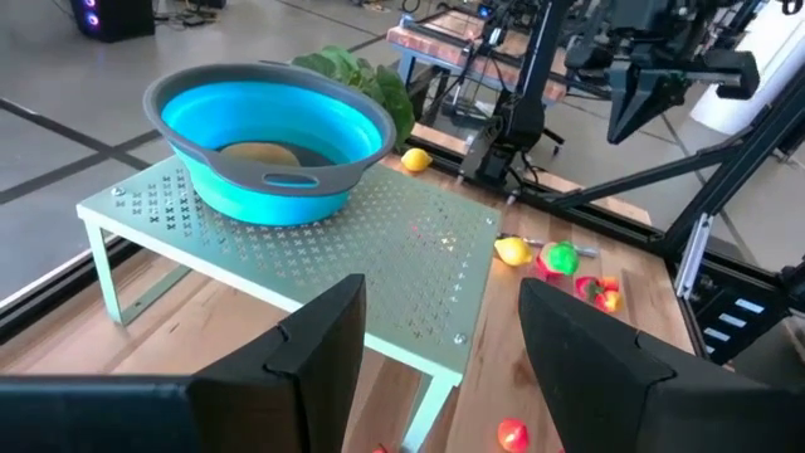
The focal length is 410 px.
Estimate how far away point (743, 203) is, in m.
3.14
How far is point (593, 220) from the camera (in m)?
0.78
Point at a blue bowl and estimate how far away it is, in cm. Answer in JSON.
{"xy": [219, 106], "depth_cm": 38.6}
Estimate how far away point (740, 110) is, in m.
3.56
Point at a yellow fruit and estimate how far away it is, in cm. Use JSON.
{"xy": [418, 159], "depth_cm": 76.4}
